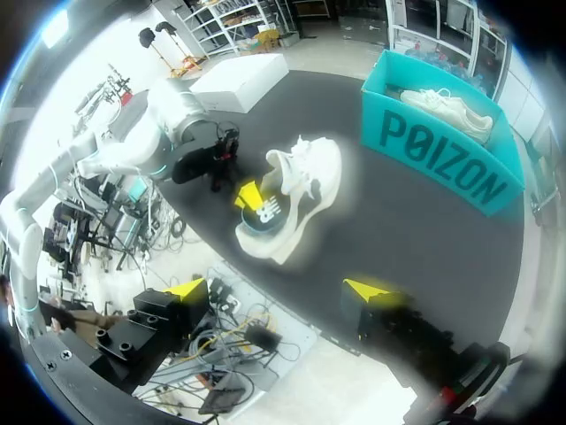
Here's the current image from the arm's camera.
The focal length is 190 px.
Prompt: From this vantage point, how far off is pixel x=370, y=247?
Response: Maybe 32 cm.

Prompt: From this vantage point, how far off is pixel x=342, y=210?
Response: Maybe 36 cm.

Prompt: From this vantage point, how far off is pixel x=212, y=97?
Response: Maybe 57 cm.

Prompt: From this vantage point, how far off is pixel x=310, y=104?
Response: Maybe 49 cm.

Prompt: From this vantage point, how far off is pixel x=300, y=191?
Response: Maybe 31 cm.

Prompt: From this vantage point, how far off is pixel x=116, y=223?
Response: Maybe 141 cm.

